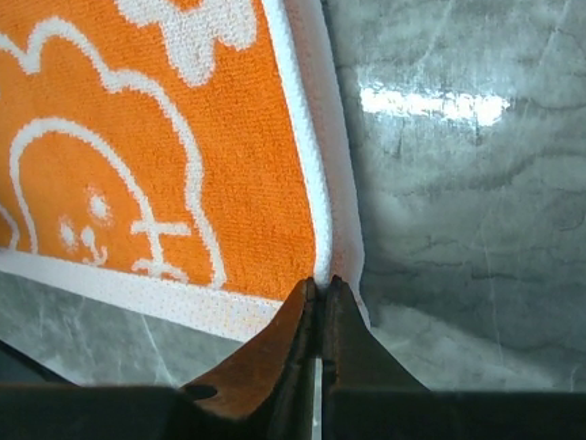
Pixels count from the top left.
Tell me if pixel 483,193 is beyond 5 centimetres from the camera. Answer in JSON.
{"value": true}
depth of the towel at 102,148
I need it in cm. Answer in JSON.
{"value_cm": 19.6}
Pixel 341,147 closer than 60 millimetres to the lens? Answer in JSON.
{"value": false}
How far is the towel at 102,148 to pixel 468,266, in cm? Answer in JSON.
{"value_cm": 13.4}
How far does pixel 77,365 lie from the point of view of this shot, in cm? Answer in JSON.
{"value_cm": 33.0}
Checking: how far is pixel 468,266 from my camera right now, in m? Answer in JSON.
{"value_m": 0.131}
